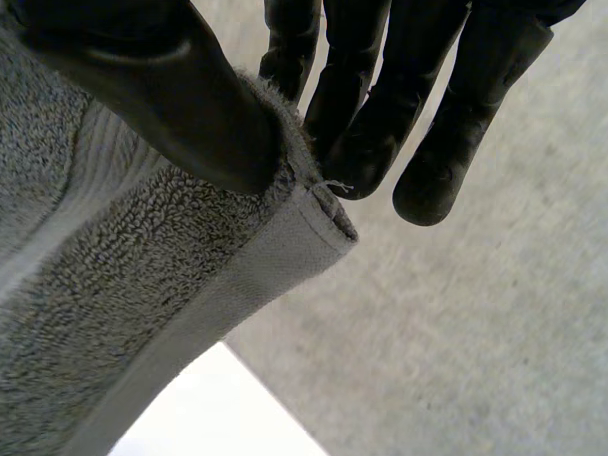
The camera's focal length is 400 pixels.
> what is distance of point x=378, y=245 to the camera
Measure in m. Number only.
0.696
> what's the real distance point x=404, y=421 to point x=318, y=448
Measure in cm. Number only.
17.0
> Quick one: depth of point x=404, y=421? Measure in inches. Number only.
27.9
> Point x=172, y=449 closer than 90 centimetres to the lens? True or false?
True.
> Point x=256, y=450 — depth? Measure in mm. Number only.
616
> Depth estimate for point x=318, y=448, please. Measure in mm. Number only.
739
